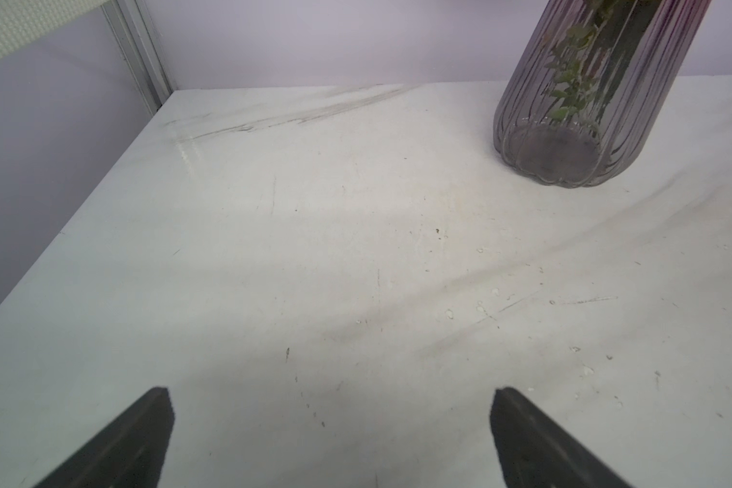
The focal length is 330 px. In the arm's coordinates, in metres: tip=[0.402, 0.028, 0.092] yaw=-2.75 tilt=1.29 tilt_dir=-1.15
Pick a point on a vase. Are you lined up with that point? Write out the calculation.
Vase: at (583, 102)
Going straight down, the gripper lands at: (348, 471)
Offset right in the picture ≈ 0.164 m
Offset up in the picture ≈ 0.175 m
Picture right, in the arm's axes = (cos(yaw), sin(yaw)) = (cos(-2.75), sin(-2.75)) = (-0.924, -0.382)
Picture up, in the arm's axes = (-sin(yaw), cos(yaw)) = (0.382, -0.924)
Move = offset right * picture right + offset up * picture up = 0.164 * (-0.924, -0.382) + 0.175 * (0.382, -0.924) = (-0.085, -0.224) m
Goal = tip + move = (0.402, 0.028) + (-0.085, -0.224) = (0.317, -0.196) m
Distance to move = sqrt((-0.085)^2 + (-0.224)^2) = 0.240 m
Lined up (within 0.02 m)? 0.240 >= 0.02, so no
